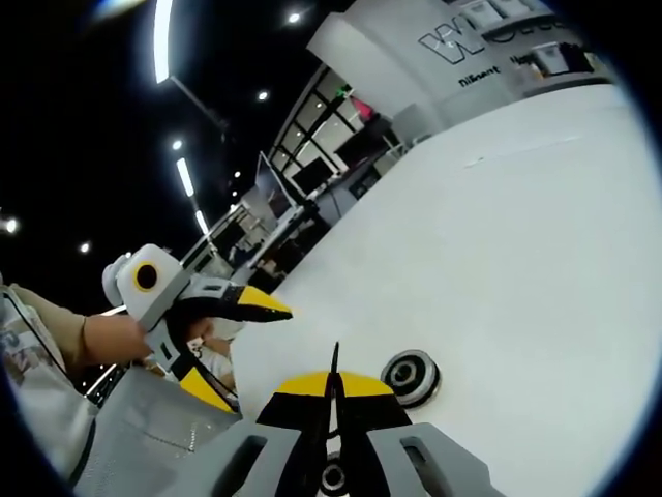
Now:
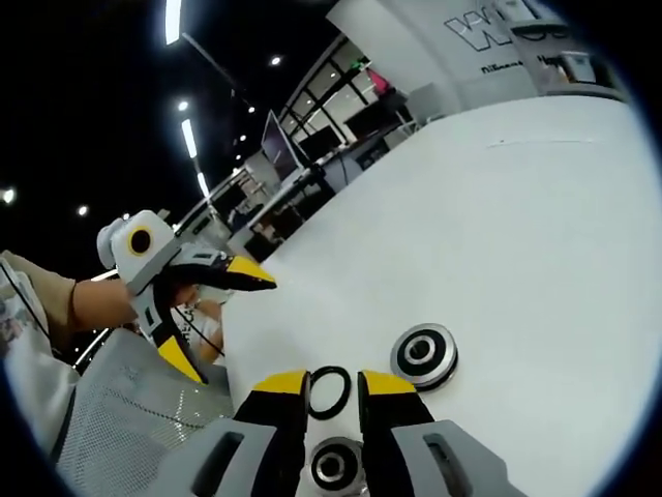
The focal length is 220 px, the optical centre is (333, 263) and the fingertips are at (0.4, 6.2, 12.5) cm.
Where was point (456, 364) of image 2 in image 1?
[438, 382]
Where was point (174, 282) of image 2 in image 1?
[186, 316]
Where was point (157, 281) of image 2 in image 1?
[169, 315]
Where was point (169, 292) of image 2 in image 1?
[182, 326]
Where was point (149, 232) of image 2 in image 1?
[155, 266]
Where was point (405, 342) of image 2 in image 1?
[391, 367]
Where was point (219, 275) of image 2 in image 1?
[231, 308]
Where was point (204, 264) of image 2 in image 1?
[214, 297]
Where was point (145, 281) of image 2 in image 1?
[156, 316]
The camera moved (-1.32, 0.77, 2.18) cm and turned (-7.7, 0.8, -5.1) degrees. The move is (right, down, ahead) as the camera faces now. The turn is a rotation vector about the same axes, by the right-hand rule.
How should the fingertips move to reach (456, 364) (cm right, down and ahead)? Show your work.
Same point in image 1: (438, 382)
Lens distortion: too large to triangulate
Depth ≈ 11.4 cm
Right of the camera ≈ 7.9 cm
Down from the camera ≈ 6.5 cm
From the fingertips = (right, down, depth) − fingertips = (7.9, 6.5, 11.4) − (0.4, 6.2, 12.5) = (7.5, 0.3, -1.1) cm
If I closed now, would that point be between the fingertips? no
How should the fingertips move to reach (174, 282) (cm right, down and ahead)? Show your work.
Same point in image 1: (186, 316)
Lens distortion: too large to triangulate
Depth ≈ 19.0 cm
Right of the camera ≈ -17.1 cm
Down from the camera ≈ 2.0 cm
From the fingertips = (right, down, depth) − fingertips = (-17.1, 2.0, 19.0) − (0.4, 6.2, 12.5) = (-17.5, -4.2, 6.5) cm
If I closed now, would that point be between the fingertips? no
